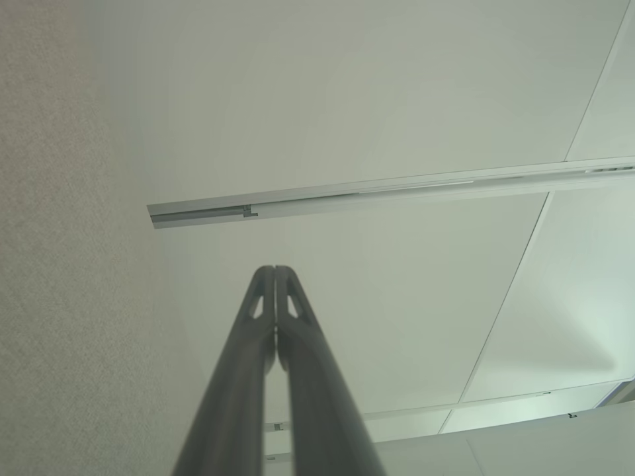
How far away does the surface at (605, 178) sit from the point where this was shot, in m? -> ~0.661 m
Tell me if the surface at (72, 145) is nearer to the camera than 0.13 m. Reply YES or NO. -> NO
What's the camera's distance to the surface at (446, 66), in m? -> ~0.498 m
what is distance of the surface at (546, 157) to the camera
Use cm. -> ~61.9 cm
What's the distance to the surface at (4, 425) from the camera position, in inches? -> ~5.5 in
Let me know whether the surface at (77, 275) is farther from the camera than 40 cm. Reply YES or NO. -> NO
